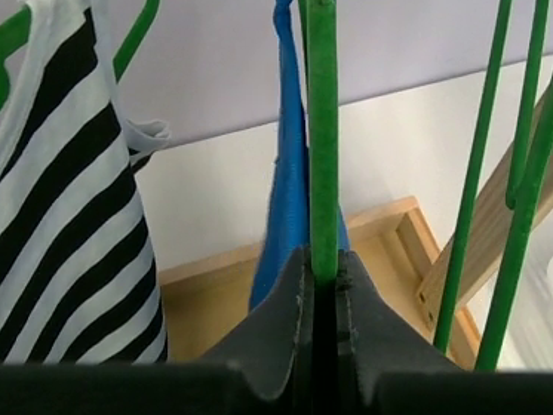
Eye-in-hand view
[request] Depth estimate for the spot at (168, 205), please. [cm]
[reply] Estimated at 68.6 centimetres.
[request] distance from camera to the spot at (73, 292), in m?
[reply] Maybe 0.329 metres.
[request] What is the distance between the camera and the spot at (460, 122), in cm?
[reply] 74.8 centimetres from the camera.
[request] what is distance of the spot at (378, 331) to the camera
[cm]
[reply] Close to 8.9 centimetres.
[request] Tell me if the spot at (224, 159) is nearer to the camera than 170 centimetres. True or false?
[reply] True
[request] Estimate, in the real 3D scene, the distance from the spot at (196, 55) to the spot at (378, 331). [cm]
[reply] 54.5 centimetres or so.
